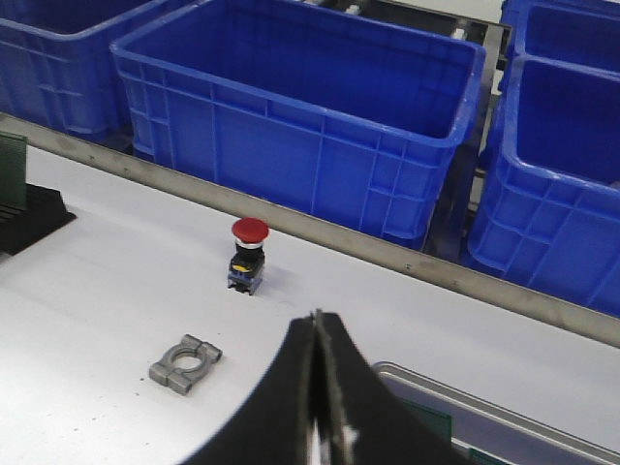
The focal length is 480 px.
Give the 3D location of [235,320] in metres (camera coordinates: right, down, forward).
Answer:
(-0.072, 0.100, 0.483)

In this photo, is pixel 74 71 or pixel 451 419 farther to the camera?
pixel 74 71

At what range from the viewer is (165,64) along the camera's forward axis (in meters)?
0.55

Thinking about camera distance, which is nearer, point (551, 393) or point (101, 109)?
point (551, 393)

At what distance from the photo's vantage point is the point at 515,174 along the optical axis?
48.2cm

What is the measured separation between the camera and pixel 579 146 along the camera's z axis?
0.74m

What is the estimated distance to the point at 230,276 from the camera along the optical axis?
0.51m

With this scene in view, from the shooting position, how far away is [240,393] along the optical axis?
41.2 centimetres

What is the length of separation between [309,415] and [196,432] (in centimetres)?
33.8

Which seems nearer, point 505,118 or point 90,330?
point 90,330

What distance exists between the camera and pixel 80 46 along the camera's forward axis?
600mm

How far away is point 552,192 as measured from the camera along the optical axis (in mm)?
475

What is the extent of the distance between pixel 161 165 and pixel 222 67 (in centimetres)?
25.6

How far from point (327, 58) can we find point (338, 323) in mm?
753

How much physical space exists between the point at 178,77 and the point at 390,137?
0.26 m

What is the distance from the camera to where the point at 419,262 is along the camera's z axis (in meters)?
0.58

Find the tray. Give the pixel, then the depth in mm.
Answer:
(455, 388), 440 mm

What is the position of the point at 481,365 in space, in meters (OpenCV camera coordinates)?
(0.176, 0.146, 0.485)
